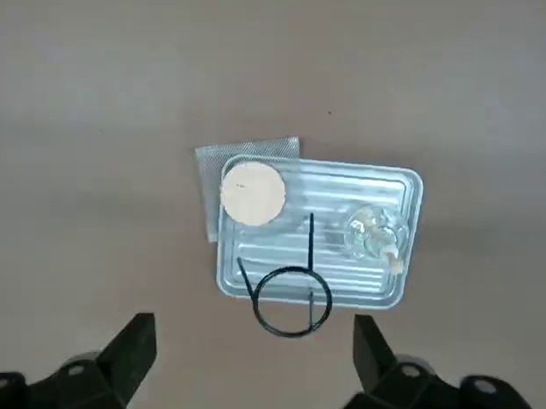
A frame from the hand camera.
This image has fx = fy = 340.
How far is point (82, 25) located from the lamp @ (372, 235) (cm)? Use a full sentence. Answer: Taking depth into account, point (82, 25) and the lamp @ (372, 235) are 44.4 cm apart.
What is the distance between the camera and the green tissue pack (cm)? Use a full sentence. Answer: I don't see any green tissue pack in this image.
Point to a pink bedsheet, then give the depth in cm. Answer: The camera can't see the pink bedsheet from here.
